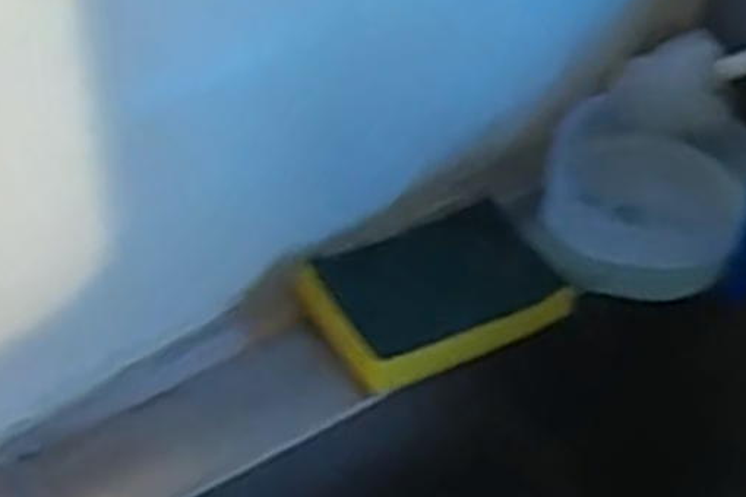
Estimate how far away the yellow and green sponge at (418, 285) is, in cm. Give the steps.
Edges: (321, 338), (538, 255)
Actual size ≈ 14.5 cm
Apparent size = √((538 − 321)² + (338 − 255)²) = 232 px
Focal length ≈ 1160 px
Distance from the camera = focal length × actual size / apparent size = 1160 × 14.5 / 232 = 72.5 cm
